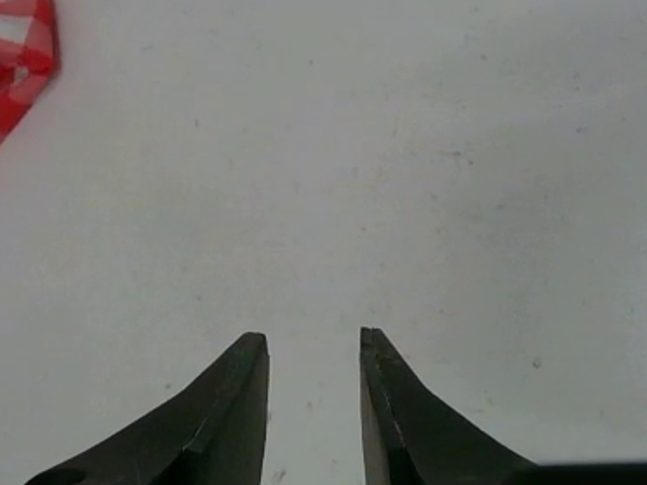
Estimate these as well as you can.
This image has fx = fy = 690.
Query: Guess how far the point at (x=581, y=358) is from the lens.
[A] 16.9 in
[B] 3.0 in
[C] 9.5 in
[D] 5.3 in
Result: C
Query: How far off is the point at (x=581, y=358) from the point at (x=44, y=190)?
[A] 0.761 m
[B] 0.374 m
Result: B
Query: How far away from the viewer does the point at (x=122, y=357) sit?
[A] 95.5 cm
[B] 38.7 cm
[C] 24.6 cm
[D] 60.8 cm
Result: B
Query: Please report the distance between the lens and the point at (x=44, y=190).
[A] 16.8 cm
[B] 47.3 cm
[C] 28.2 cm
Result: B
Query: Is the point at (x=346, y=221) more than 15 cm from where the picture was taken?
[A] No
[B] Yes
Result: B
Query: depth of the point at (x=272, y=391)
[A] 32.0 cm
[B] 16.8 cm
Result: A
